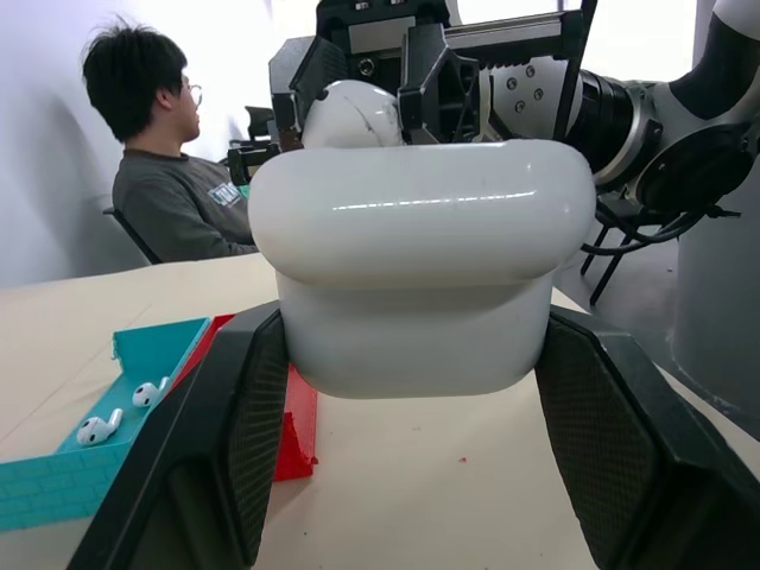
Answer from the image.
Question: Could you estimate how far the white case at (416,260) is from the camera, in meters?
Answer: 0.071 meters.

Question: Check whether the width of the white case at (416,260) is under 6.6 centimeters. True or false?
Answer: True.

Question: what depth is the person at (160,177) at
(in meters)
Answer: 0.958 meters.

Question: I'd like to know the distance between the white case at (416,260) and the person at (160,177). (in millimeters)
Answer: 1018 millimeters.

